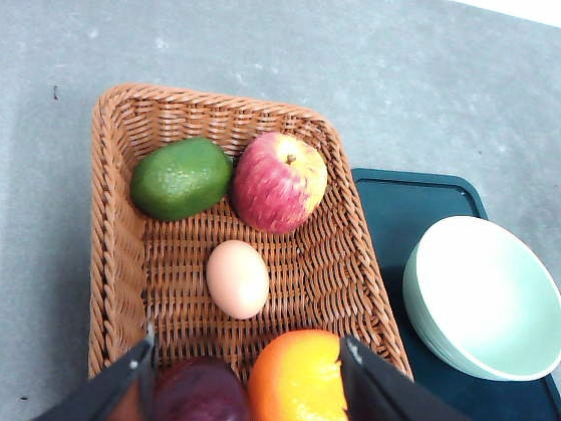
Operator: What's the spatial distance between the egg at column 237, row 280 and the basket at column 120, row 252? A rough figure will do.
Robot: Approximately 8 cm.
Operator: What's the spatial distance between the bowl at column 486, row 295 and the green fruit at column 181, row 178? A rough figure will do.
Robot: Approximately 30 cm.
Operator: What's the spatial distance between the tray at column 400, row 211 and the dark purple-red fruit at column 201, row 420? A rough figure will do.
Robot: Approximately 30 cm.
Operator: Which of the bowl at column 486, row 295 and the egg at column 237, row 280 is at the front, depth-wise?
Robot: The egg.
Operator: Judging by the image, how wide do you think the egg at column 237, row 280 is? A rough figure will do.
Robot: Approximately 4 cm.
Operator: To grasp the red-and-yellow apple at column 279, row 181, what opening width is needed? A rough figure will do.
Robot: Approximately 7 cm.
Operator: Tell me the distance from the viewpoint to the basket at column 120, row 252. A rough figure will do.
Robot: Approximately 29 cm.
